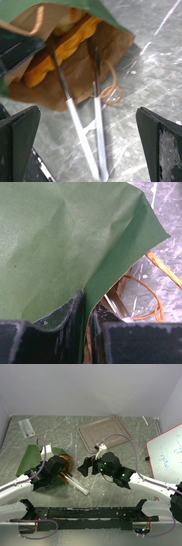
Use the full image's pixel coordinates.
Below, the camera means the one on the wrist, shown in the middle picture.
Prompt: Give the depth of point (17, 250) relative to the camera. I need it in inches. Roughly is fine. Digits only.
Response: 9

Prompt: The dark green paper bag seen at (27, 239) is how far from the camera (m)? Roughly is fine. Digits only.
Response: 0.23

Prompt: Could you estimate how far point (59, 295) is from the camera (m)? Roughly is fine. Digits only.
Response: 0.22

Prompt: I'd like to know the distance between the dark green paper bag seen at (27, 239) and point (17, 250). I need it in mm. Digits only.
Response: 20

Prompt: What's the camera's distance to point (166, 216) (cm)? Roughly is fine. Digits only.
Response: 30

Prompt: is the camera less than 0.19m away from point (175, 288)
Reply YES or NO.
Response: NO

